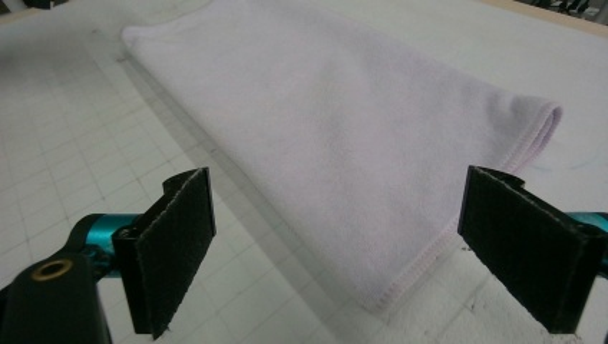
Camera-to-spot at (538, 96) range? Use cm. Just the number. 25
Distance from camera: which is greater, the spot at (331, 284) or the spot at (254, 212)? spot at (254, 212)
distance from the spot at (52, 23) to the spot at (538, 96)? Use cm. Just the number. 54
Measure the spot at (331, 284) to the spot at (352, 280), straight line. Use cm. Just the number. 1
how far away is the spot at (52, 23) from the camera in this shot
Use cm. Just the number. 40
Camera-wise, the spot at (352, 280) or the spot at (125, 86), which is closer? spot at (352, 280)
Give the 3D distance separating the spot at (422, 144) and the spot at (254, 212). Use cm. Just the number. 13
